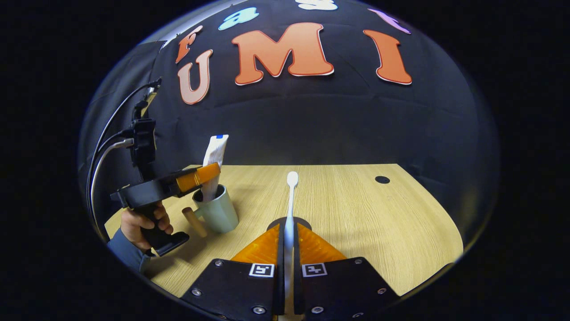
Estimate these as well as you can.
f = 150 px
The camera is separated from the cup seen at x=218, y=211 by 236mm.
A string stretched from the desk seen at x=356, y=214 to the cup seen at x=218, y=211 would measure 294mm.
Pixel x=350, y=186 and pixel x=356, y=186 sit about 20mm from each other.
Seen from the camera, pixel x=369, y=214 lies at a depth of 271mm.
